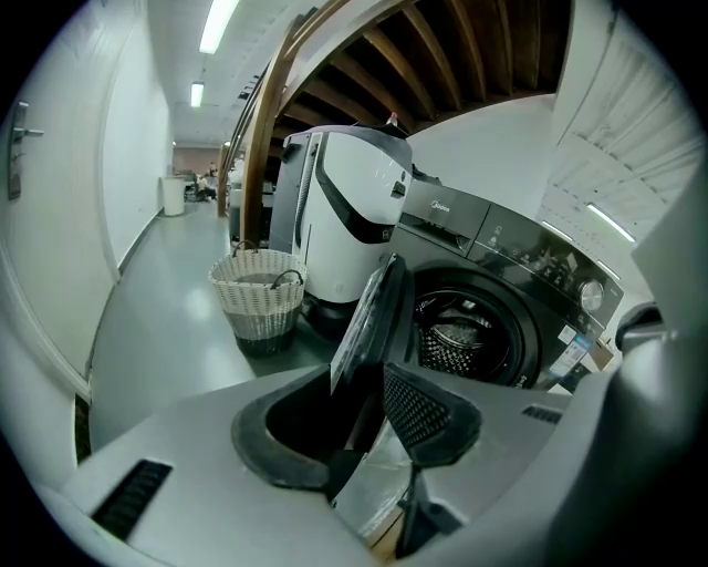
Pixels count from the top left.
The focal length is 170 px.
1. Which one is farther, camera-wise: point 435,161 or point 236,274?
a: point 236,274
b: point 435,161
b
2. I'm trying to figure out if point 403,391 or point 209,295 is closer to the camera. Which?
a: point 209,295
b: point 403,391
b
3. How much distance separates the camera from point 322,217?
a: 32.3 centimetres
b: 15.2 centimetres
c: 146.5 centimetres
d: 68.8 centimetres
d
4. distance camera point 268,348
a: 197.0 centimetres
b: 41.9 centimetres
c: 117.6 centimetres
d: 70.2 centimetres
d
